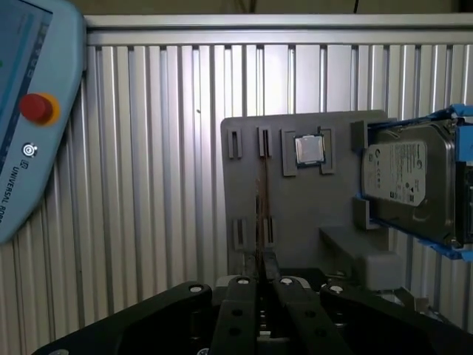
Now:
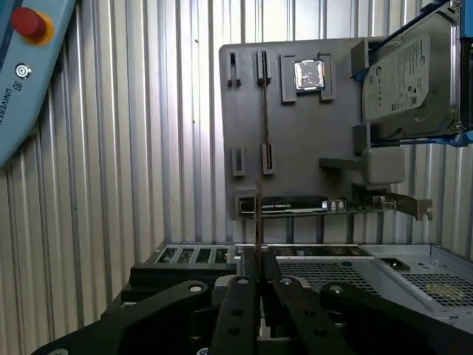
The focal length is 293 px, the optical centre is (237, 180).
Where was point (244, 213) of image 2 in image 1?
hidden
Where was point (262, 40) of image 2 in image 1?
[264, 112]
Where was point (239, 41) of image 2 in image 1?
[240, 113]
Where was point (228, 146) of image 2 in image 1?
[230, 216]
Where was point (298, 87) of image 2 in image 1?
[298, 162]
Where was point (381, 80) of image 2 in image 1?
[380, 163]
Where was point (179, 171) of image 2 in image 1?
[181, 239]
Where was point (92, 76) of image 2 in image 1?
[96, 148]
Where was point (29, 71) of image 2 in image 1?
[35, 149]
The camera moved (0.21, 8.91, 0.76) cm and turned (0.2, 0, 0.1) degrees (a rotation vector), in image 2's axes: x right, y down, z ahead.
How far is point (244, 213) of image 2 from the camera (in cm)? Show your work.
Match in image 1: hidden, so can't triangulate
Depth ≈ 32.9 cm
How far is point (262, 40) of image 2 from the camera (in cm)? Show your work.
Match in image 1: (264, 112)
Lens distortion: small
Without the rotation = (264, 112) rotated by (-0.2, 0, -0.1) degrees = (264, 113)
Disparity in y = 113 - 40 = 73 px
Pixels from centre = 113 - 180 = -67 px
Depth = (focal length × move down - pixels from centre × move ahead) / disparity = (293 × 8.91 - (-67) × 0.76) / 73 = (2610.63 - (-50.92)) / 73 = 2661.55 / 73 = 36.5 cm
